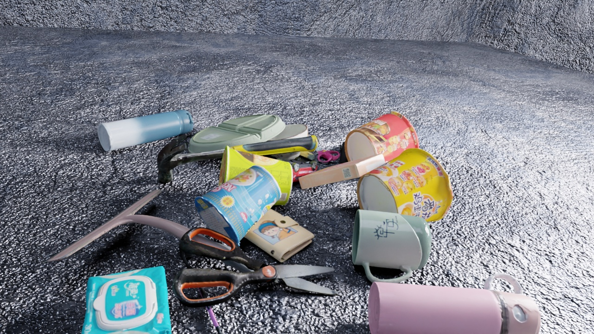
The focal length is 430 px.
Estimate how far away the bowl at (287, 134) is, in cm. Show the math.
Edge pixels: (275, 136), (307, 136)
Real span across the line of sight ≈ 7.4 cm
Apparent span = 307 - 275 = 32 px
Depth = focal length · real span / apparent span = 430 · 7.4 / 32 = 99.4 cm
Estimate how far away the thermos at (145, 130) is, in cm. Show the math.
Edge pixels: (98, 139), (192, 118)
Real span across the line of sight ≈ 22.6 cm
Apparent span = √((192 - 98)² + (139 - 118)²) = 96 px
Depth = focal length · real span / apparent span = 430 · 22.6 / 96 = 101.2 cm
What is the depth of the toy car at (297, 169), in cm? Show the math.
Edge pixels: (292, 177), (317, 163)
Real span across the line of sight ≈ 5.9 cm
Apparent span = √((317 - 292)² + (177 - 163)²) = 29 px
Depth = focal length · real span / apparent span = 430 · 5.9 / 29 = 87.5 cm
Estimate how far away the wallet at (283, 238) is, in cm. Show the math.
Edge pixels: (259, 219), (302, 249)
Real span across the line of sight ≈ 8.5 cm
Apparent span = √((302 - 259)² + (249 - 219)²) = 52 px
Depth = focal length · real span / apparent span = 430 · 8.5 / 52 = 70.3 cm
